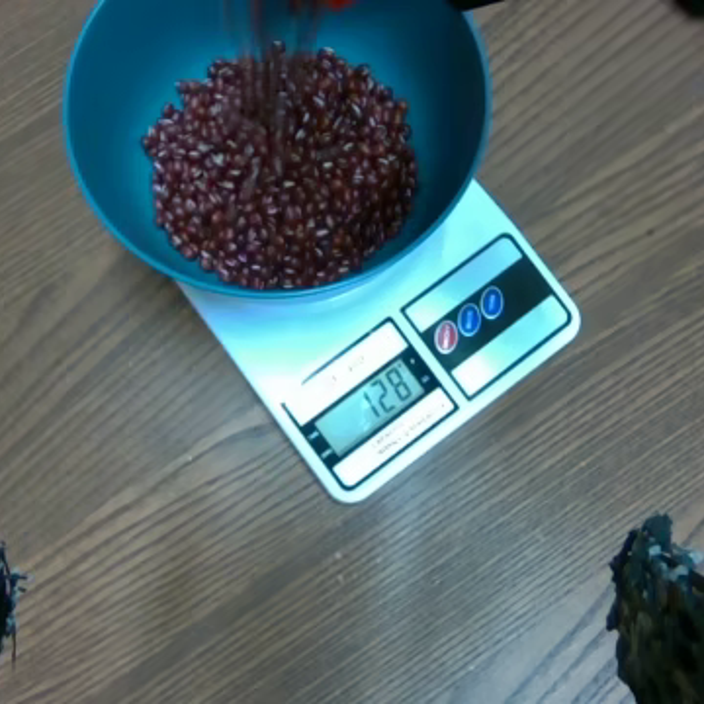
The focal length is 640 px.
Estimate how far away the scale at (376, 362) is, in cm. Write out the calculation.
Physical span ~ 15.1 cm
Opposite edges: (263, 400), (510, 221)
Apparent span = sqrt((510 - 263)**2 + (400 - 221)**2) = 305 px
Distance = focal length * physical span / apparent span = 640 * 15.1 / 305 = 31.7 cm
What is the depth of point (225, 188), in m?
0.29
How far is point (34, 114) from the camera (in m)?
0.36
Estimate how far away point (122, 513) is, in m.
0.32
